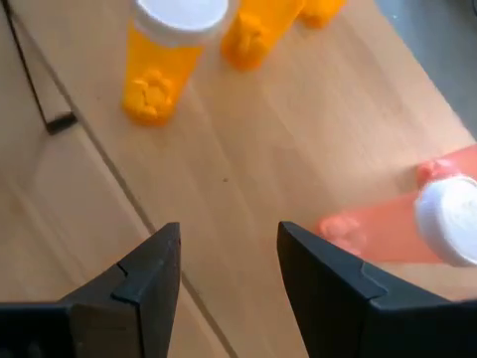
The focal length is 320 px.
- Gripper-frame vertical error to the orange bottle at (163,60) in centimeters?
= 5.5 up
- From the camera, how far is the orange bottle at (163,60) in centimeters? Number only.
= 9.9
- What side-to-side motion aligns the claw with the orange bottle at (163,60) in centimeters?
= 2.3 to the left
